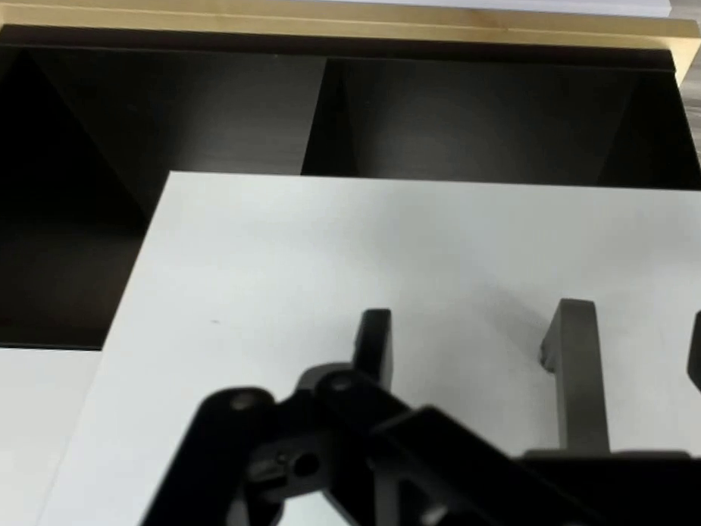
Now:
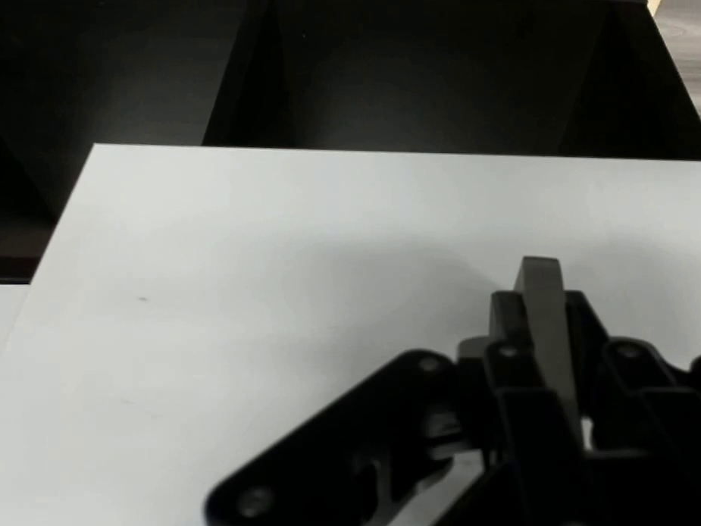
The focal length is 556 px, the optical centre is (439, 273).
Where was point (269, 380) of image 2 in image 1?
hidden
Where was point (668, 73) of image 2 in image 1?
[683, 150]
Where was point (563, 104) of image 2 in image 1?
[596, 150]
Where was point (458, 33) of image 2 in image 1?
[499, 95]
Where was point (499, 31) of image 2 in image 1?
[537, 93]
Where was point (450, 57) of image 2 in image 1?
[492, 113]
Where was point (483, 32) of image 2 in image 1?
[522, 95]
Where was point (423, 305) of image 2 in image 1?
hidden
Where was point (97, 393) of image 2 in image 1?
hidden
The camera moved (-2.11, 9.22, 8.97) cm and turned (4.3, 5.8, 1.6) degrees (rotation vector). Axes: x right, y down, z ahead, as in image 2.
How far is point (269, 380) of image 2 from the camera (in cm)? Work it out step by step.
Same point in image 1: hidden, so can't triangulate
Depth by eye ≈ 17.5 cm
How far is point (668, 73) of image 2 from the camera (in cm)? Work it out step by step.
Same point in image 1: (683, 150)
Lens distortion: small
With the camera's turn undone = (683, 150) rotated by (-4.3, -5.8, -1.6) degrees = (613, 191)
Disparity in y = 191 − 73 = 118 px
Pixels from centre = 191 − 273 = -82 px
Depth = (focal length × move down − pixels from centre × move ahead) ÷ disparity = (556 × 9.22 − (-82) × 8.97) ÷ 118 = (5126.32 − (-735.54)) ÷ 118 = 5861.86 ÷ 118 = 49.7 cm
